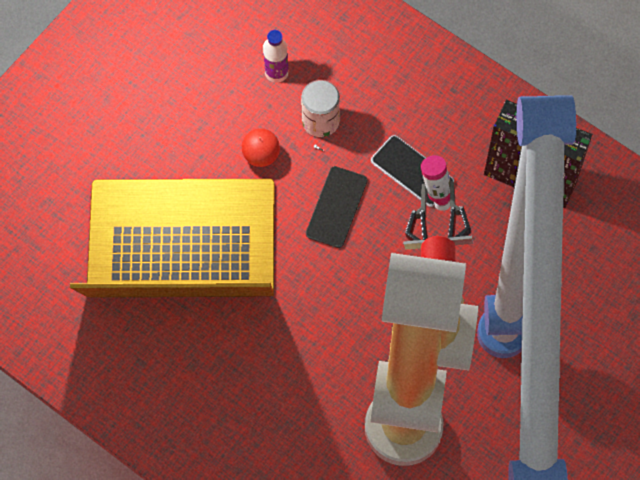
Compared with the phone seen at (x=402, y=165), the point at (x=89, y=450) is farther from the lens by 0.56 meters.
Looking through the camera, the can seen at (x=320, y=108) is about 3.36 meters away.
The real-world distance between the laptop seen at (x=180, y=238) and the can seen at (x=320, y=108) is approximately 0.37 meters.
The depth of the laptop seen at (x=180, y=238) is 3.36 meters.
The point at (x=208, y=221) appears at a camera distance of 3.38 meters.
Seen from the camera, the bottle seen at (x=437, y=181) lies at a depth of 3.06 meters.
From the viewpoint of this photo, the point at (x=509, y=186) is 3.41 meters away.
The camera's distance to the point at (x=343, y=237) comes out to 3.37 meters.
